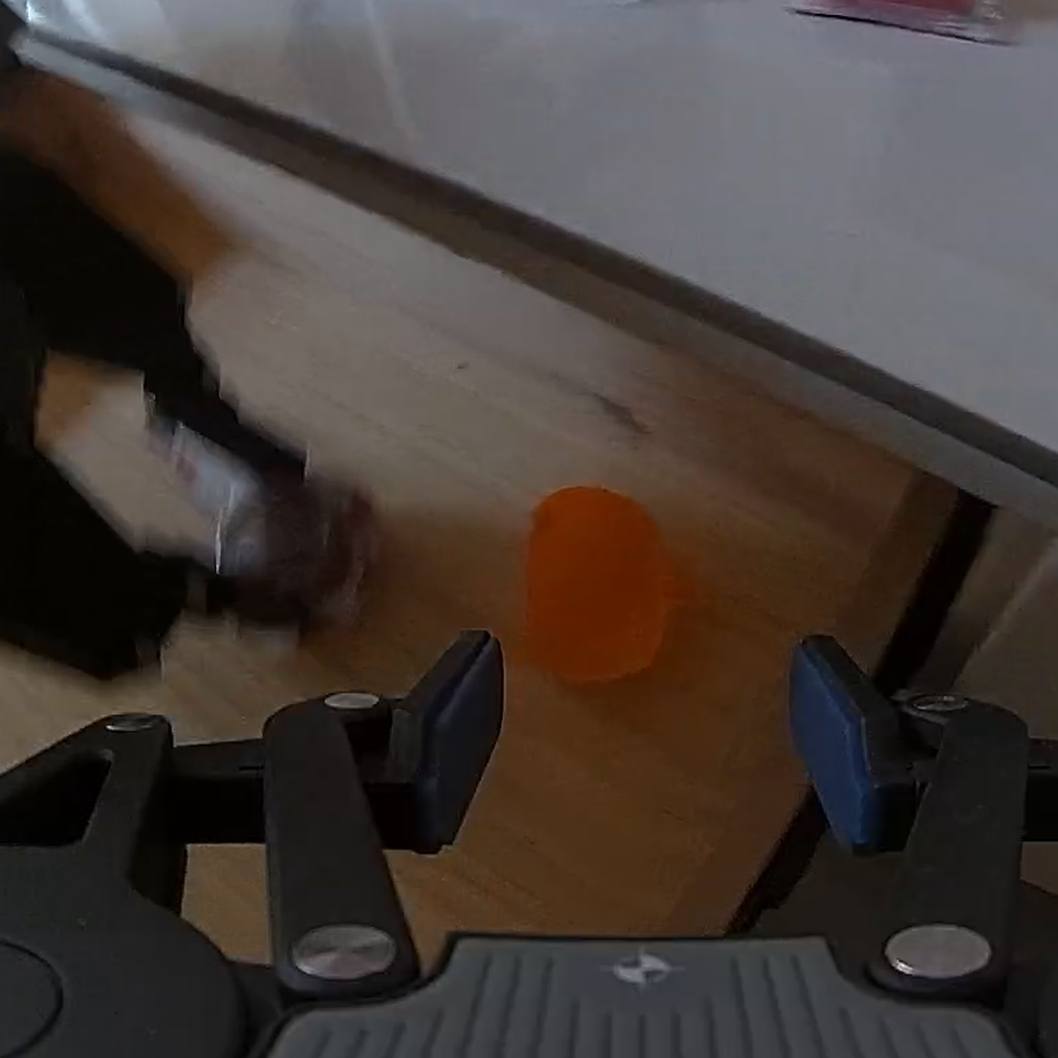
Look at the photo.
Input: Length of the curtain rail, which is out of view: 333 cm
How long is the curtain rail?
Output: 333 cm
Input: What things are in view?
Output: Gripper, orange cup, wooden surface, white surface, another dark robot arm or gripper holding something
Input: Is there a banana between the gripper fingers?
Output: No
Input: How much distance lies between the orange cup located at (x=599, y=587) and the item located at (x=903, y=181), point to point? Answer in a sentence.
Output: Taking depth into account, the orange cup located at (x=599, y=587) and the item located at (x=903, y=181) are 16.5 centimetres apart.
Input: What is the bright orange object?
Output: A cup, seemingly
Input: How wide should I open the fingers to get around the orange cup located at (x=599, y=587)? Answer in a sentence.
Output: Measured across, the orange cup located at (x=599, y=587) comes to 4.3 centimetres.
